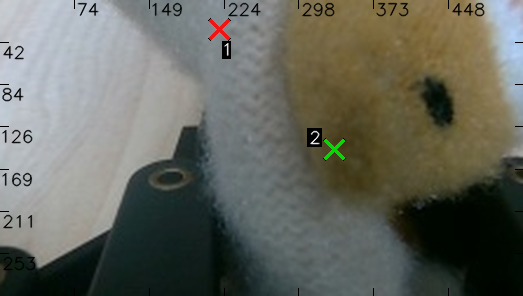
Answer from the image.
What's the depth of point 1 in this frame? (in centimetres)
About 7.1cm.
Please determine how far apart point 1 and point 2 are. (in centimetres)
About 2.3cm.
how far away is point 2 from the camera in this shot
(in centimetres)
About 6.9cm.
